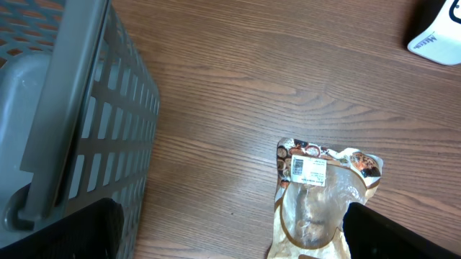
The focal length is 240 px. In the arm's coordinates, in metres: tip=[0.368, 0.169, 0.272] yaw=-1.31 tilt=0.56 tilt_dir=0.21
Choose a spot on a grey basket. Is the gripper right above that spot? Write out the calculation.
Grey basket: at (81, 103)
Spot straight below the gripper: (225, 169)
Offset right in the picture ~ -0.068 m
Offset up in the picture ~ 0.047 m
Picture right, in the arm's axes = (cos(yaw), sin(yaw)) = (cos(-1.31), sin(-1.31)) = (0.258, -0.966)
Picture up, in the arm's axes = (-sin(yaw), cos(yaw)) = (0.966, 0.258)
Move = offset right * picture right + offset up * picture up = -0.068 * (0.258, -0.966) + 0.047 * (0.966, 0.258) = (0.028, 0.078) m
New position = tip + move = (0.368, 0.169) + (0.028, 0.078) = (0.396, 0.247) m
Length of the move = sqrt(0.028**2 + 0.078**2) = 0.083 m
Lined up (within 0.02 m)? 0.083 >= 0.02, so no
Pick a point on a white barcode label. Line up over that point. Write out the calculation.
White barcode label: at (307, 166)
Spot straight below the gripper: (225, 169)
Offset right in the picture ~ 0.120 m
Offset up in the picture ~ 0.006 m
Picture right, in the arm's axes = (cos(yaw), sin(yaw)) = (cos(-1.31), sin(-1.31)) = (0.258, -0.966)
Picture up, in the arm's axes = (-sin(yaw), cos(yaw)) = (0.966, 0.258)
Move = offset right * picture right + offset up * picture up = 0.120 * (0.258, -0.966) + 0.006 * (0.966, 0.258) = (0.037, -0.114) m
New position = tip + move = (0.368, 0.169) + (0.037, -0.114) = (0.405, 0.055) m
Length of the move = sqrt(0.037**2 + (-0.114)**2) = 0.120 m
Lined up already (within 0.02 m)? 0.120 >= 0.02, so no
